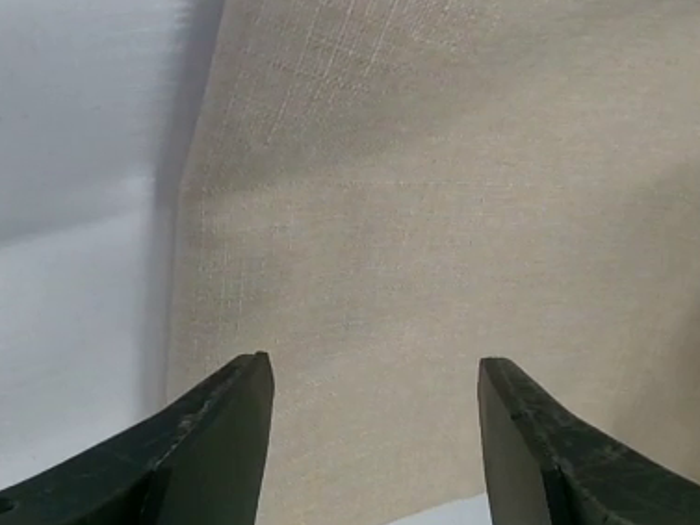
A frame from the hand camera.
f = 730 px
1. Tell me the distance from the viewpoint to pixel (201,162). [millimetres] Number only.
181
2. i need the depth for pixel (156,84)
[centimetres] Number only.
16.9
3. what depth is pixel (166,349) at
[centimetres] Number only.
20.1
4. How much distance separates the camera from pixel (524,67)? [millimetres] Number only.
211
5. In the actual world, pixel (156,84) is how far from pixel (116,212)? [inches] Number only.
1.3
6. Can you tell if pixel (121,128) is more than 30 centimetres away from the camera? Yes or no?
No.
